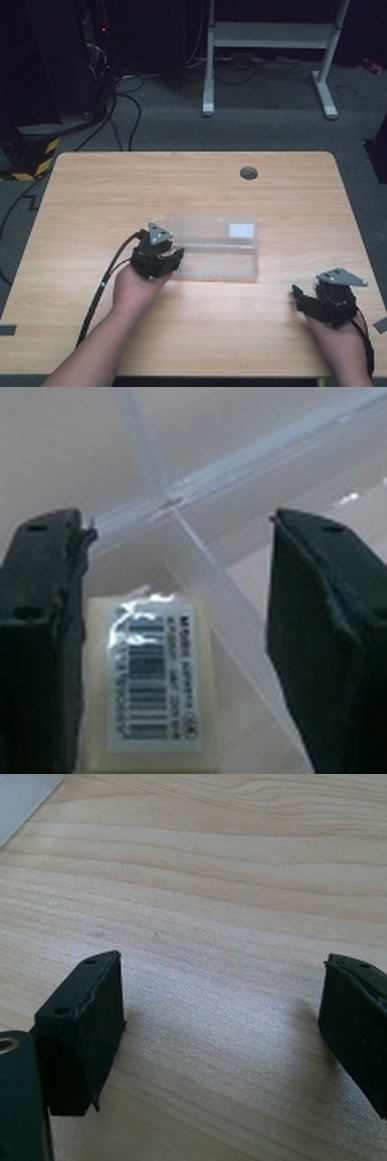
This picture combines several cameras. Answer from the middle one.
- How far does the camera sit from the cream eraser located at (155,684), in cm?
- 12.4 centimetres
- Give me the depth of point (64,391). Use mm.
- 119 millimetres
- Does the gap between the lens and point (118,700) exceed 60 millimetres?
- yes
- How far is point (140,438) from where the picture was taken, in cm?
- 12.9 centimetres
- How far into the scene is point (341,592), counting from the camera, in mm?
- 82 millimetres
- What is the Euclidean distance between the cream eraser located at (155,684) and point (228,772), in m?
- 0.023 metres
